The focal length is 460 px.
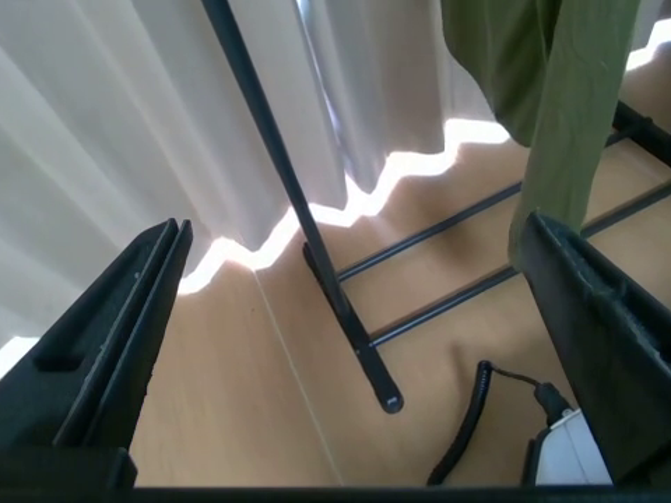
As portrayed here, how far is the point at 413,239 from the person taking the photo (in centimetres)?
91.9

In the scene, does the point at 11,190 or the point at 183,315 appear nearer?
the point at 11,190

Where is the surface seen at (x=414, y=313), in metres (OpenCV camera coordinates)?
(0.143, 0.113, 0.839)

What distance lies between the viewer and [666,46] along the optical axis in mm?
1042

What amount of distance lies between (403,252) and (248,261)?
329 millimetres

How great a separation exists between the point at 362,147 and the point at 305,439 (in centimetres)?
54.4

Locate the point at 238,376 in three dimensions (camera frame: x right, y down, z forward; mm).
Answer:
(-182, 233, 844)

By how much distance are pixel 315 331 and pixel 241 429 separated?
0.710 ft

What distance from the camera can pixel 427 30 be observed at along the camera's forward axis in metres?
0.73

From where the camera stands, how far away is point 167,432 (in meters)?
0.82

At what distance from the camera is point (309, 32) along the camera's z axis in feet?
2.16

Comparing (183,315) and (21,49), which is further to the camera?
(183,315)

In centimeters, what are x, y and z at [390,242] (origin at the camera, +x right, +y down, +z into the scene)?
(11.1, -2.0, 93.4)

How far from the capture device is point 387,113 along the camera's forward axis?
0.89m

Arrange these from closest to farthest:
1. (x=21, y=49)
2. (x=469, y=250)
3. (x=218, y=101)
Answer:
1. (x=21, y=49)
2. (x=218, y=101)
3. (x=469, y=250)

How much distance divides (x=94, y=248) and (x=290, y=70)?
1.439ft

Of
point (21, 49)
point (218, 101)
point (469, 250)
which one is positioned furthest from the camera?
point (469, 250)

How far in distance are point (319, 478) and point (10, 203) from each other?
2.064ft

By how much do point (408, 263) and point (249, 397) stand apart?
0.39 m

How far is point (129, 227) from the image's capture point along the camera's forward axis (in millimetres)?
755

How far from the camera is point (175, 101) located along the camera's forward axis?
24.97 inches

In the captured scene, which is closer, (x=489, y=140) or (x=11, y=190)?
(x=11, y=190)

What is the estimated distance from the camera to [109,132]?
0.63 m
